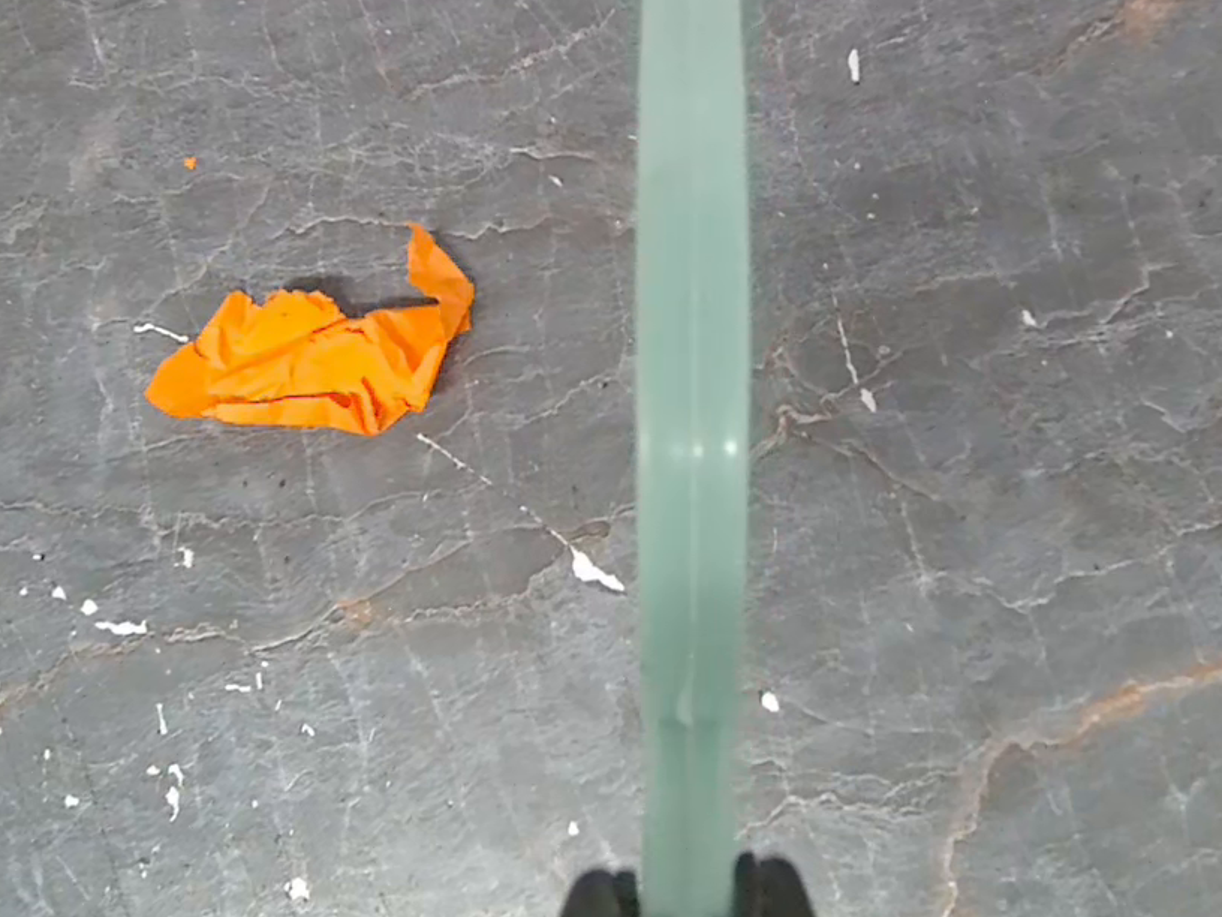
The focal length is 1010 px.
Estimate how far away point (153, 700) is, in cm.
26.1
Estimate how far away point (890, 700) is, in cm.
25.6
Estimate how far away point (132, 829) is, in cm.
25.6
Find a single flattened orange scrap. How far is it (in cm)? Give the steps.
Pixel: (307, 358)
Edges: (169, 416), (474, 300)
Size in the image = √((474 − 169)² + (416 − 300)²) = 326 px
True size ≈ 8.6 cm
Depth = focal length × true size / size in the image = 1010 × 8.6 / 326 = 26.6 cm
